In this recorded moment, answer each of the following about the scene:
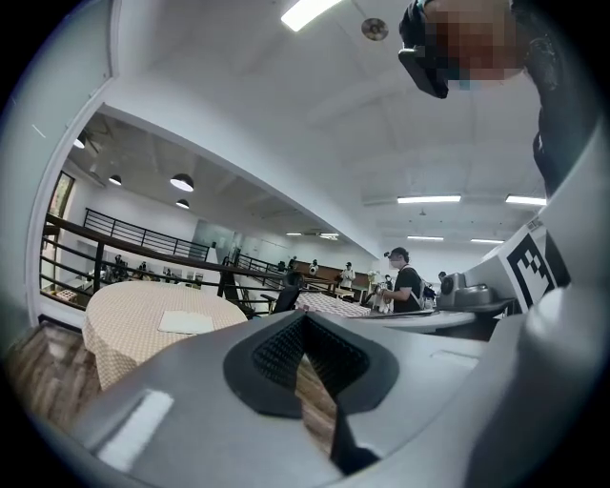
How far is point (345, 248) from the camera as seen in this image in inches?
283.83

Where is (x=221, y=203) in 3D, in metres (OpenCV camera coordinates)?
(-4.337, -1.954, 6.856)

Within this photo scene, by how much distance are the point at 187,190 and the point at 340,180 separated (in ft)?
12.092

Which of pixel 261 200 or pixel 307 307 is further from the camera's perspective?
pixel 261 200

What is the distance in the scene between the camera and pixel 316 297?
2.278 m

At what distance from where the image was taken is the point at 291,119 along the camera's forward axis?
223.3 centimetres

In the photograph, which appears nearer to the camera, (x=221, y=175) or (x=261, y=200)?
(x=221, y=175)

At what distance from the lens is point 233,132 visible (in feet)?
4.925

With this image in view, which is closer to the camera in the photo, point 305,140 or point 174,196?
point 305,140

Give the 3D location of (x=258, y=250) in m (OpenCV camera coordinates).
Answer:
(-2.636, 0.585, 8.192)

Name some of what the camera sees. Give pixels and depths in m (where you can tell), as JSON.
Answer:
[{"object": "black railing", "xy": [123, 250]}, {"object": "flat white notebook", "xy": [186, 322], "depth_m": 0.602}, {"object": "beige cloth", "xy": [123, 328]}]

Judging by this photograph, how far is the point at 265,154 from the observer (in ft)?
6.198

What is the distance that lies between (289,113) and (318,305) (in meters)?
3.303

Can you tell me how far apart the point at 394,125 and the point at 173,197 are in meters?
8.312

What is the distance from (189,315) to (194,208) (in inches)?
287.91

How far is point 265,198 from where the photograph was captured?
6.269m

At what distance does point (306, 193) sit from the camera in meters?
2.520

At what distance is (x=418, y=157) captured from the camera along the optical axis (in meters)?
2.345
